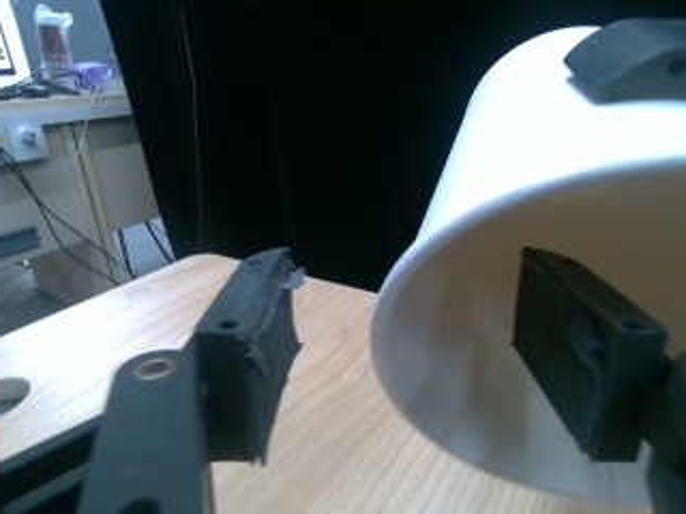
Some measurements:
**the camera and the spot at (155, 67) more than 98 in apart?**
No.

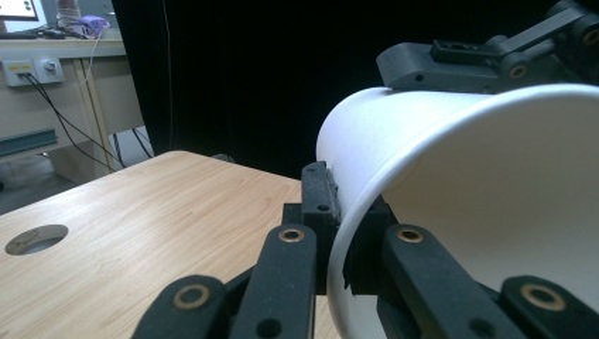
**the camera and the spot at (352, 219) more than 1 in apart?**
Yes.

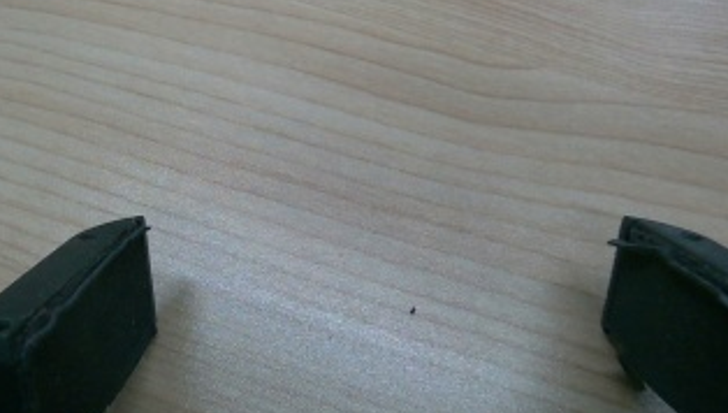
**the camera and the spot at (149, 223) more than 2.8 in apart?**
Yes.

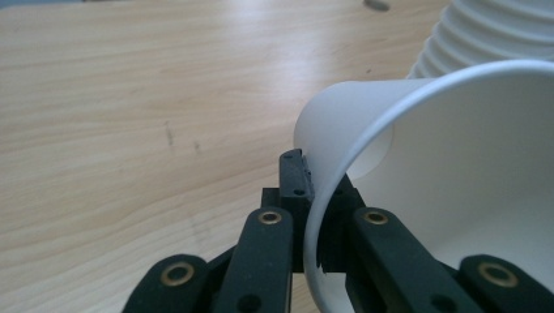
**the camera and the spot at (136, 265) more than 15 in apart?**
No.

